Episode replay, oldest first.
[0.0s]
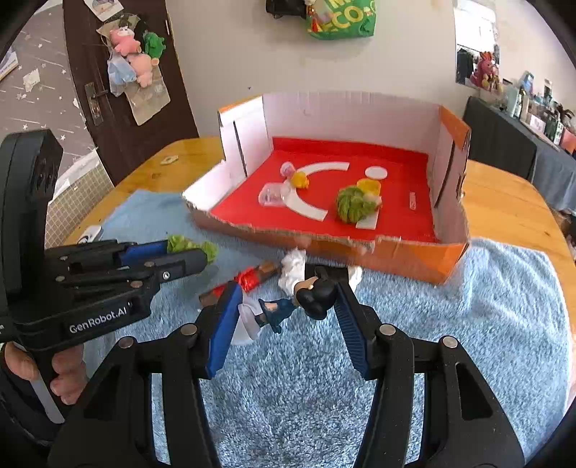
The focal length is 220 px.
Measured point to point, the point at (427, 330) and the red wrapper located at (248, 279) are 0.153 m apart.
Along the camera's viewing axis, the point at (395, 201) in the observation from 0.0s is 0.240 m out.
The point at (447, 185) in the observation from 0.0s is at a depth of 0.196 m.
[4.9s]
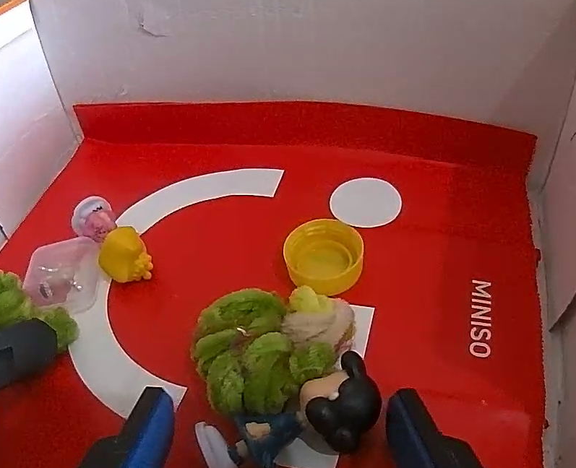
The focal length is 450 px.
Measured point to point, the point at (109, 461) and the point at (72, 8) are 0.225 m apart.
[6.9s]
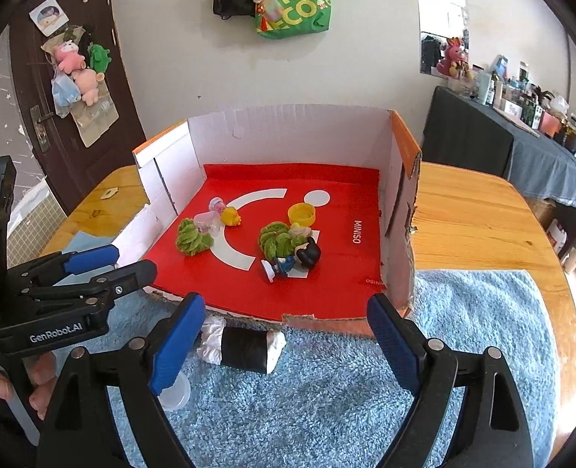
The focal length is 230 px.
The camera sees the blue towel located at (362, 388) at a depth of 0.131 m.
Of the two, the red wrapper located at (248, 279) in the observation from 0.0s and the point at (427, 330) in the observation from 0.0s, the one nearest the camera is the point at (427, 330) in the observation from 0.0s.
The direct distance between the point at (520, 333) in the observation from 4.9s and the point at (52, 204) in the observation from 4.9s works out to 0.237 m.
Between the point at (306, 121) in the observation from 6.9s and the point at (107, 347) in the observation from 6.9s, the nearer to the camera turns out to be the point at (107, 347) in the observation from 6.9s.
